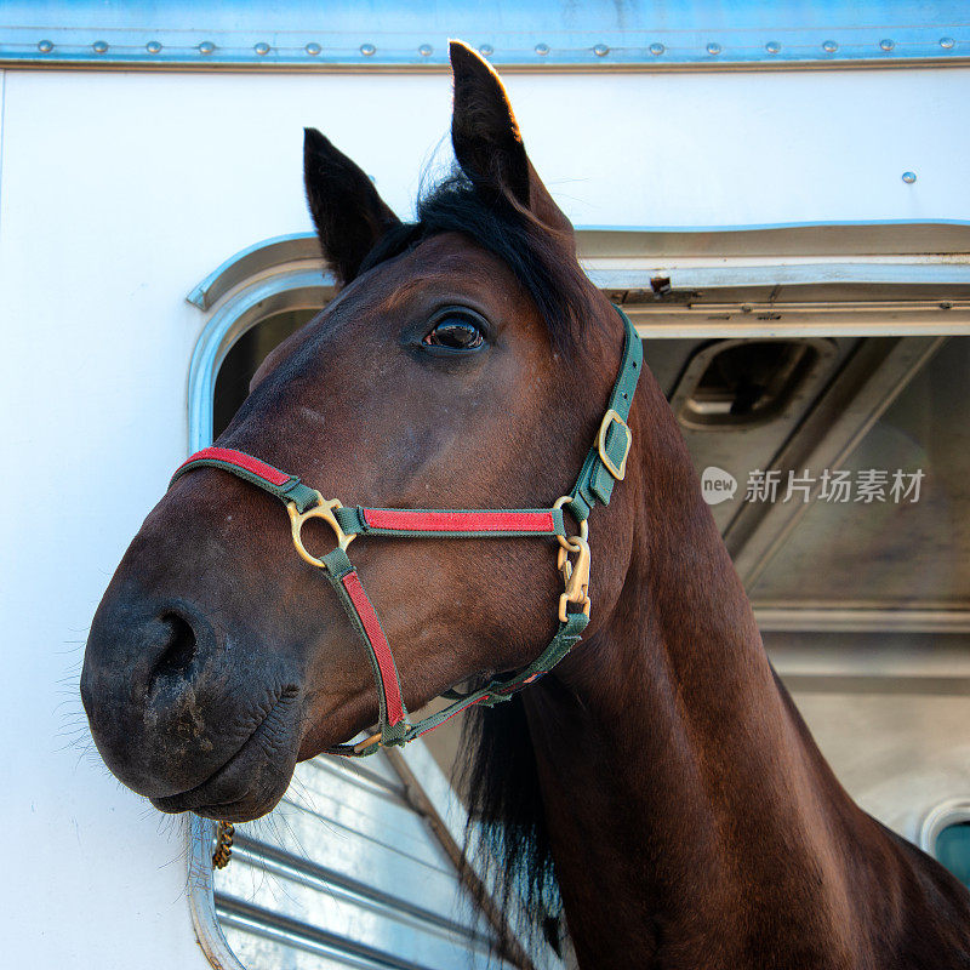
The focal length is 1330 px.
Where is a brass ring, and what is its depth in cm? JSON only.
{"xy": [317, 513], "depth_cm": 103.9}
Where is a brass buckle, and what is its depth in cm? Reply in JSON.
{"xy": [574, 575], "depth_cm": 114.8}
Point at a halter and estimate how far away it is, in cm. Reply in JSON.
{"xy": [454, 525], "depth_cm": 109.6}
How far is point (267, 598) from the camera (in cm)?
101.4
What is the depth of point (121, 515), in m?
1.360
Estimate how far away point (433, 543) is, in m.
1.095
